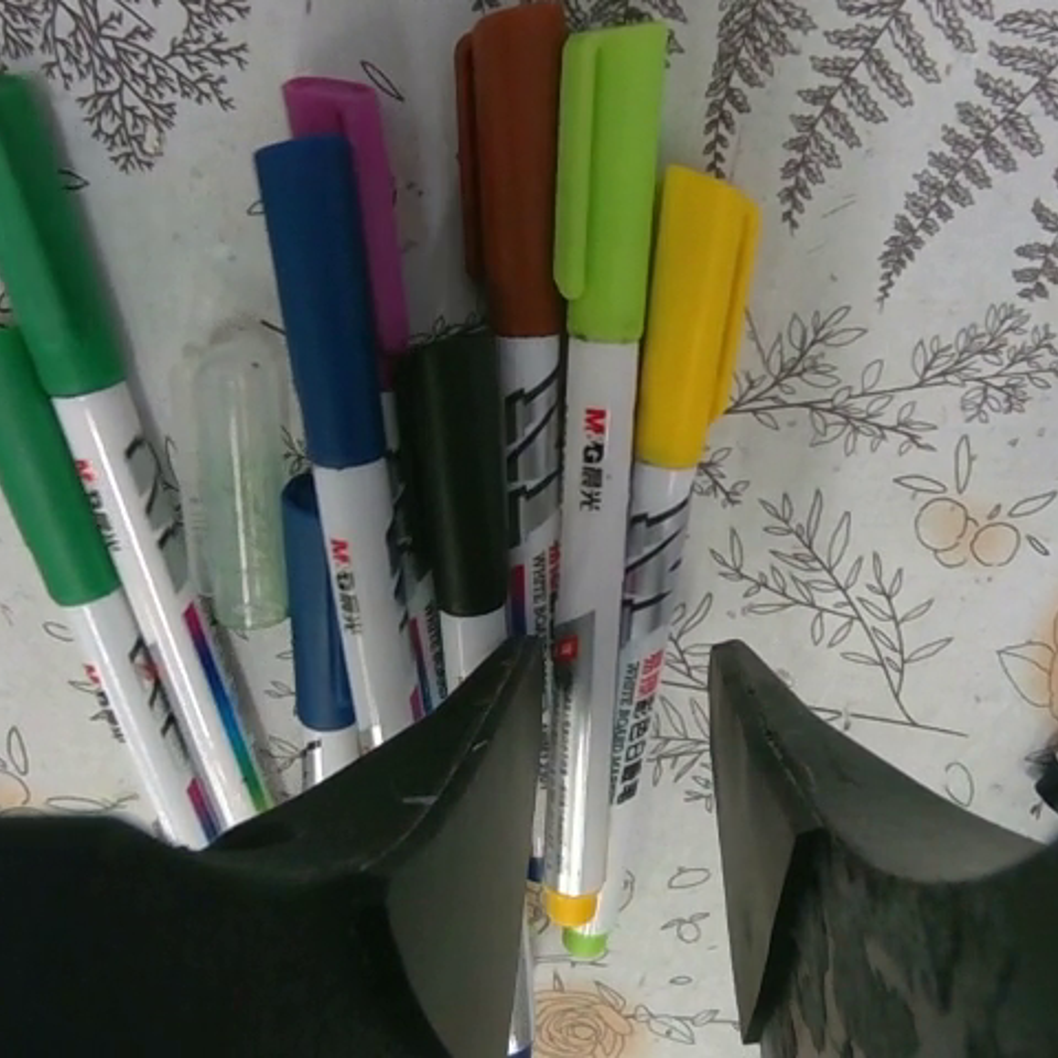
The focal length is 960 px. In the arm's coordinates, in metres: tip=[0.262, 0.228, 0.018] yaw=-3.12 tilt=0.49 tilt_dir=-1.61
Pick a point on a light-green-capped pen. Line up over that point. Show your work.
Light-green-capped pen: at (602, 375)
Going straight down, the gripper lands at: (625, 650)
Offset right in the image ~ -0.003 m
Offset up in the image ~ 0.044 m
Image right, in the arm's axes = (cos(yaw), sin(yaw)) = (cos(-3.12), sin(-3.12)) = (-1.000, -0.022)
Image up, in the arm's axes = (-sin(yaw), cos(yaw)) = (0.022, -1.000)
Move = offset right * image right + offset up * image up = -0.003 * (-1.000, -0.022) + 0.044 * (0.022, -1.000) = (0.004, -0.044) m
New position = tip + move = (0.262, 0.228) + (0.004, -0.044) = (0.266, 0.184) m
Distance to move = sqrt(0.004**2 + (-0.044)**2) = 0.044 m
Lined up before the move (within 0.02 m)? 0.044 >= 0.02, so no
